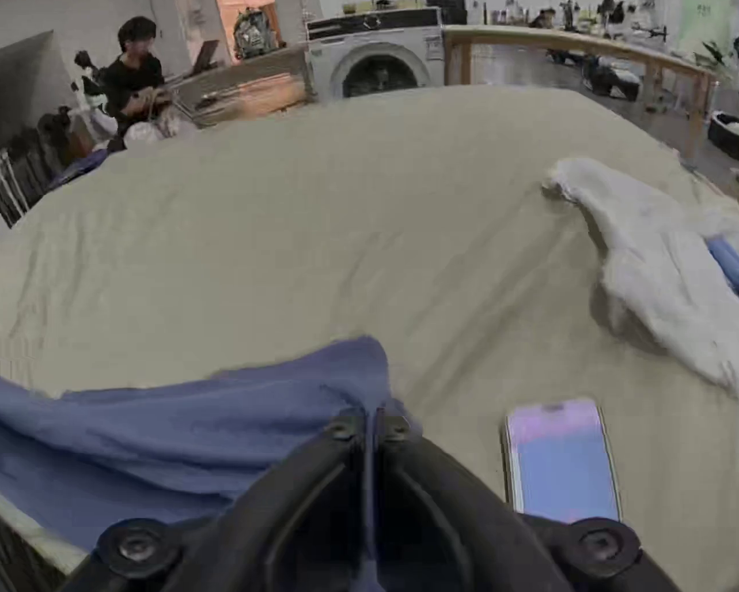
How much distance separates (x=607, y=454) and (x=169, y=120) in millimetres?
2164

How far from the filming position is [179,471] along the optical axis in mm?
154

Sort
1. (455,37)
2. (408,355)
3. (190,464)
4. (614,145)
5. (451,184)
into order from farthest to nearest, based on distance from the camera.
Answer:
1. (455,37)
2. (614,145)
3. (451,184)
4. (408,355)
5. (190,464)

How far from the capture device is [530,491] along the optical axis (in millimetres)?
165

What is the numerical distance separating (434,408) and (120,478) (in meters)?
0.219

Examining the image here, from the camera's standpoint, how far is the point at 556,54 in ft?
14.127

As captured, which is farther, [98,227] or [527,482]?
[98,227]

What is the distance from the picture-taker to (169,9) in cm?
350.6

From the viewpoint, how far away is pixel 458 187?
411 mm

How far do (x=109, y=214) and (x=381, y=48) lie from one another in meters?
1.252

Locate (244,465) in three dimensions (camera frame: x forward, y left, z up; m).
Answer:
(0.155, 0.067, -0.093)

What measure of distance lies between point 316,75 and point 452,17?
7152 millimetres

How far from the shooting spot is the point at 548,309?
25.8cm

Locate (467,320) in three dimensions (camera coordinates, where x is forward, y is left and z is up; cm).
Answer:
(26.8, -8.2, -2.2)

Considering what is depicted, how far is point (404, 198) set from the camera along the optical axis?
0.410 meters

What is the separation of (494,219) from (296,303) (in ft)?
0.782

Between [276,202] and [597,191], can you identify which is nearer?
[597,191]

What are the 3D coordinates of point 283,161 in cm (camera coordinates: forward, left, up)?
(56.0, 16.0, 24.9)

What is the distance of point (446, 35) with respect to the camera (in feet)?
3.612

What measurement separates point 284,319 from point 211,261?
15.5cm

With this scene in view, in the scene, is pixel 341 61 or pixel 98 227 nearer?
pixel 98 227

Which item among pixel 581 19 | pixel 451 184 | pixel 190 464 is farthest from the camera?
pixel 581 19

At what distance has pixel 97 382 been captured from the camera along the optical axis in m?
0.269
